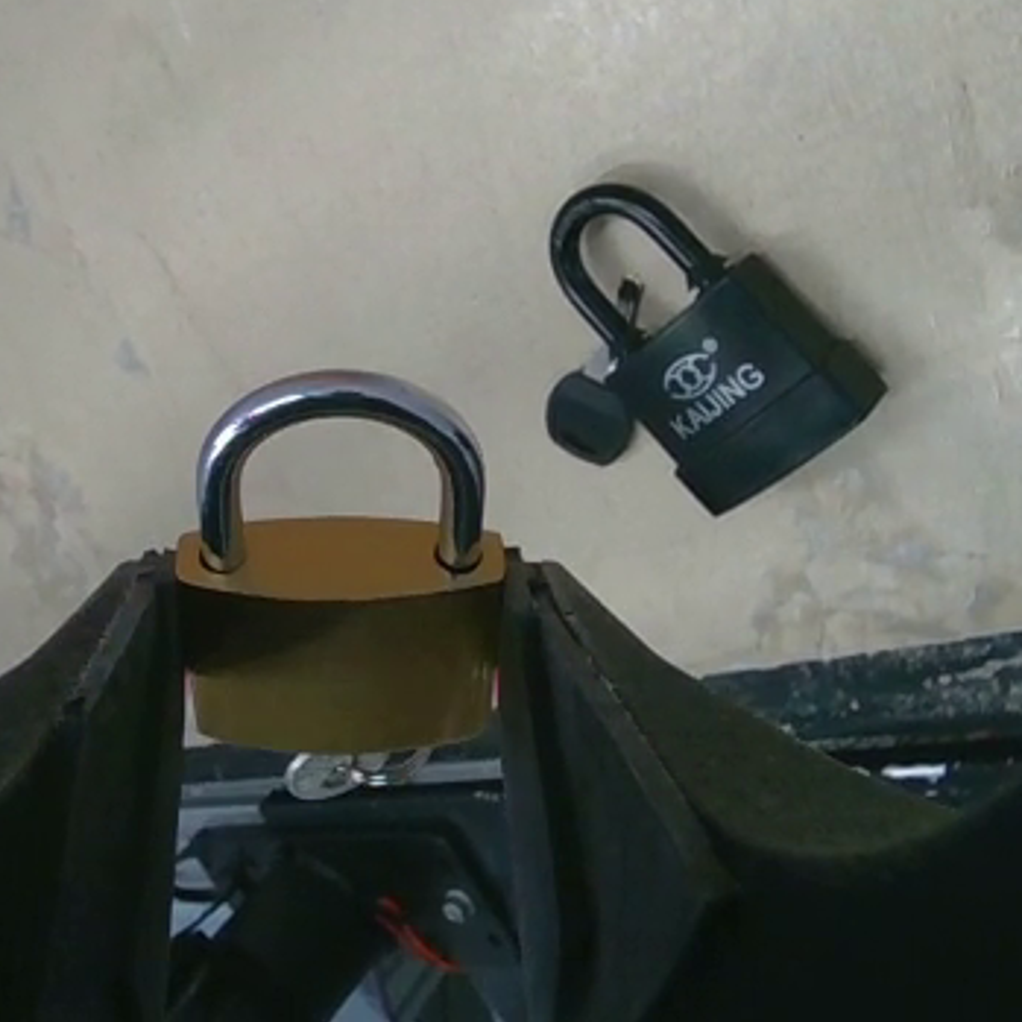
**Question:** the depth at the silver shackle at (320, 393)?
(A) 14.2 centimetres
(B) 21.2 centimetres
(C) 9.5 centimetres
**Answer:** A

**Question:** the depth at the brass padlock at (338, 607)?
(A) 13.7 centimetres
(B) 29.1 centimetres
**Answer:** A

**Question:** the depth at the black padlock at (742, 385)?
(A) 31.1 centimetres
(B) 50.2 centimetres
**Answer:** A

